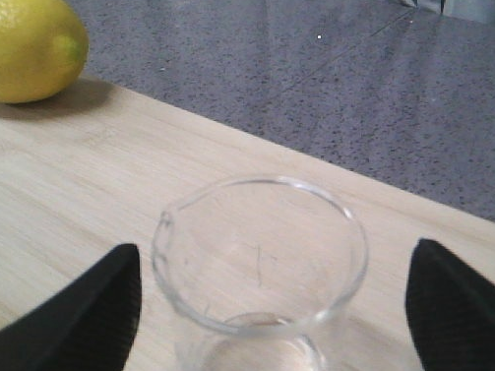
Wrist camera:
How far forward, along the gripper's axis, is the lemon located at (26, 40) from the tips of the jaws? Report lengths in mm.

146 mm more.

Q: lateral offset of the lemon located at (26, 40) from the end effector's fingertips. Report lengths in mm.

It comes to 125 mm to the left.

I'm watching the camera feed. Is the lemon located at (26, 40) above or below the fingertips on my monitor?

In the photo, the lemon located at (26, 40) is above the fingertips.

